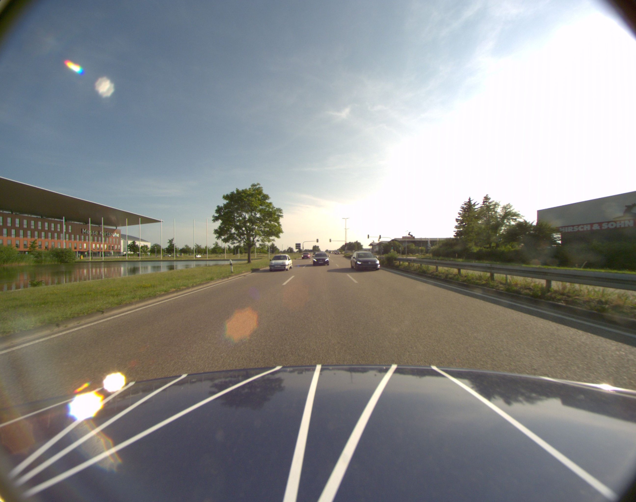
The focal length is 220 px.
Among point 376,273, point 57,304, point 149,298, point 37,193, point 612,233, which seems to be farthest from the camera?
point 37,193

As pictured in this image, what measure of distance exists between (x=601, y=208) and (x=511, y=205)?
994 centimetres

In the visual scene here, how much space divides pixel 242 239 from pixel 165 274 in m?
16.5

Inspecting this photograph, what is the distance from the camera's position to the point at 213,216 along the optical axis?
3531 cm

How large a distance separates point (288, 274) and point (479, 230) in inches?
1488

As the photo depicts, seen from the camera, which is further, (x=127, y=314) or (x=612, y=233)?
(x=612, y=233)

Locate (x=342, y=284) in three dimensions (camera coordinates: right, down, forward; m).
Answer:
(1.16, 1.55, 11.03)

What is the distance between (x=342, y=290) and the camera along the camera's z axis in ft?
30.7

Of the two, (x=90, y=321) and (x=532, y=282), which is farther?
(x=532, y=282)

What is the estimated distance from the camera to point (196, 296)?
902 centimetres

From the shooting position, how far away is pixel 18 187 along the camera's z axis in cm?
6394

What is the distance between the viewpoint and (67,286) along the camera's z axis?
1340 cm

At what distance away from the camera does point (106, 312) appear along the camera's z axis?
20.6 ft

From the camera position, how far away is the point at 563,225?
3589 cm

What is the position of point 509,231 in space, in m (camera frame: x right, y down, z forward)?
(27.66, -3.14, 32.42)

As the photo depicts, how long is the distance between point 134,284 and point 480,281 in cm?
1842

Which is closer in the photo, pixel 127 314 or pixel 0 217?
pixel 127 314

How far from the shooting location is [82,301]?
950 centimetres

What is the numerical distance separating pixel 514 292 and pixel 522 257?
113ft

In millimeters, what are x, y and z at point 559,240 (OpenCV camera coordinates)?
(32473, -1822, 30206)

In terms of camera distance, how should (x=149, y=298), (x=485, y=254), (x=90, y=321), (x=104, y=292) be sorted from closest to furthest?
(x=90, y=321), (x=149, y=298), (x=104, y=292), (x=485, y=254)

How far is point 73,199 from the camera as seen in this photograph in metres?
78.7

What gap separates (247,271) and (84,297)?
30.4 ft
